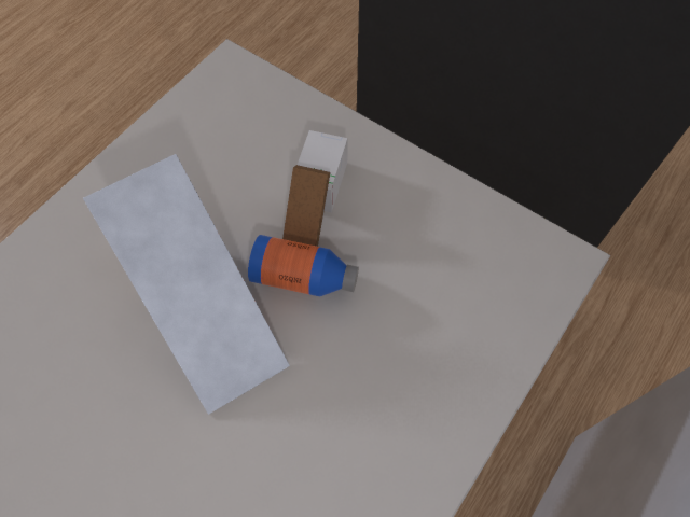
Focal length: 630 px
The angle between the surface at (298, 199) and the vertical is 43 deg.
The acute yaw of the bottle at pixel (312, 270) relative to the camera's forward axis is 77 deg.
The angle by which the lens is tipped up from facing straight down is 27 deg.
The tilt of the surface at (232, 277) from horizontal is 36 deg.
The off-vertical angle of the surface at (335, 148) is 90 deg.
